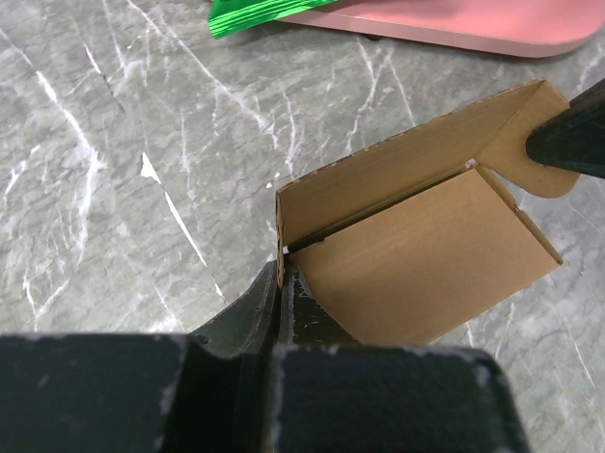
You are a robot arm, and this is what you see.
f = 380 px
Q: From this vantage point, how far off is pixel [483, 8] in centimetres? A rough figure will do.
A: 31
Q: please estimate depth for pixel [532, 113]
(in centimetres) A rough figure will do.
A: 15
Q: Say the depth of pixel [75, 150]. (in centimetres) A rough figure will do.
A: 28
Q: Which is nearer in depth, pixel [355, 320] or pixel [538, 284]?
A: pixel [355, 320]
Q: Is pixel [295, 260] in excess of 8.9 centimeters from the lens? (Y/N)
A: Y.
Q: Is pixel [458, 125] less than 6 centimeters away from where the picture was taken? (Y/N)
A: N.
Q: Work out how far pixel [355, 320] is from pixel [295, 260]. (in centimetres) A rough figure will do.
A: 4
